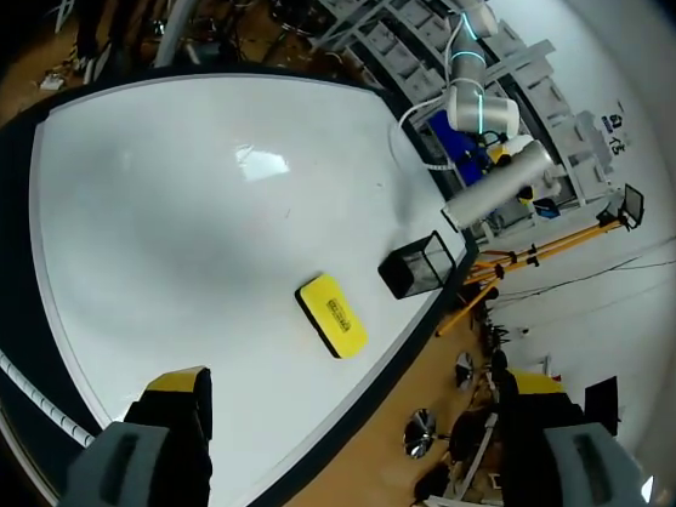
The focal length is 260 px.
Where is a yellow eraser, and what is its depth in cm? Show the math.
Location: (321, 298)
Edges: (311, 282), (355, 353)
Apparent size = √((355 - 311)² + (353 - 282)²) = 84 px
Actual size ≈ 10.9 cm
Depth = focal length · actual size / apparent size = 260 · 10.9 / 84 = 33.7 cm
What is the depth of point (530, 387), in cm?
6.6
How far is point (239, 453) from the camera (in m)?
0.199
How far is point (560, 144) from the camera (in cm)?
131.7
